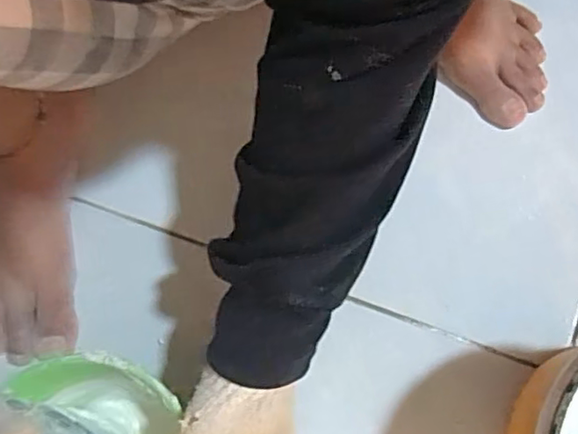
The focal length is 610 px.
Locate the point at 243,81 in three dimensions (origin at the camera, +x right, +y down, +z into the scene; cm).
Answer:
(-3.4, -11.3, 52.0)

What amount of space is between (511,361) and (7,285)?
0.376 m

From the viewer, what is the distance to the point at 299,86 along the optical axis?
0.301 metres

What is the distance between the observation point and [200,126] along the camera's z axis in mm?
523

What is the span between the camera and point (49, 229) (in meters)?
0.490

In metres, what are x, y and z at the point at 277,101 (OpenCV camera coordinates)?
(-0.004, -0.059, 0.317)

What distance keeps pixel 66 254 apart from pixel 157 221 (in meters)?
0.068

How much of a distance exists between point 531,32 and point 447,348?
0.884 ft

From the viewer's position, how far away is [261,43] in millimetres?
522

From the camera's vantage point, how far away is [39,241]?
0.486 meters

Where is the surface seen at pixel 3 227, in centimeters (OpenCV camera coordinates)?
(-20.3, 0.8, 48.8)

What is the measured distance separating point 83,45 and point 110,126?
18.9cm

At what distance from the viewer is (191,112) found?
52.5cm

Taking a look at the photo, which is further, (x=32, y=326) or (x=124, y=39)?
(x=32, y=326)

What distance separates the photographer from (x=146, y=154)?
20.51 inches

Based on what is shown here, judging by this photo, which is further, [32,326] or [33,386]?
[32,326]

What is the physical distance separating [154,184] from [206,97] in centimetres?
8.4

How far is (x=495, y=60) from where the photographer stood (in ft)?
1.551

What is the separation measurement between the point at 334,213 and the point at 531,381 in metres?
0.207

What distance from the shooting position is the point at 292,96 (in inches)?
12.05

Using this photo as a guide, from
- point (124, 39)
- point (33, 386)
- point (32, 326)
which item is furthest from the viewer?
point (32, 326)

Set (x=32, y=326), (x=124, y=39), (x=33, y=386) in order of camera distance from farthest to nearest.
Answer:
1. (x=32, y=326)
2. (x=33, y=386)
3. (x=124, y=39)
